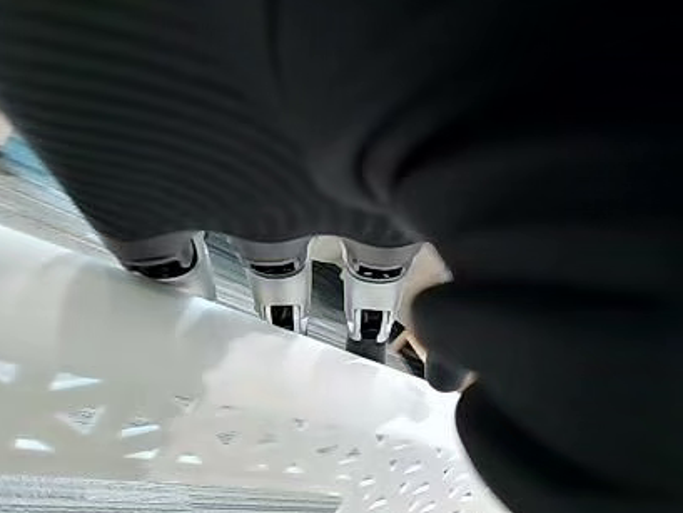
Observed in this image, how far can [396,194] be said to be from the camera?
0.08m

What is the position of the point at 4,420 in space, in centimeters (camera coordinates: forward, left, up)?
(9.6, 6.2, -3.0)

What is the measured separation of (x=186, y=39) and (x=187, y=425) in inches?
3.34

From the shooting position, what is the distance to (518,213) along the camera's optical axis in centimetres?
6.1

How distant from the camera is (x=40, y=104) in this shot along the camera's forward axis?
0.239 ft

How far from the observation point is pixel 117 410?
0.346 feet

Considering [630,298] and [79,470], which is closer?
[630,298]

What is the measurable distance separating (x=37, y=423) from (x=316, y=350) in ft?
0.20

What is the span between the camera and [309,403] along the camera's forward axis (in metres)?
0.13

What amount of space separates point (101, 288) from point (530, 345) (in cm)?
7.4

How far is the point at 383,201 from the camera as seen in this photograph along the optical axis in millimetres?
80

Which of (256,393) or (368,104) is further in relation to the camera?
(256,393)

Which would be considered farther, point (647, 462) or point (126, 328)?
point (126, 328)

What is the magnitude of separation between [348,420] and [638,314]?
0.10 meters

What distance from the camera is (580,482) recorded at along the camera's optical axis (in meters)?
0.06

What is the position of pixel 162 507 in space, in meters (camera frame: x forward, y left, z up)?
(0.132, 0.047, -0.066)

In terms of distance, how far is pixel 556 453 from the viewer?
0.07 meters
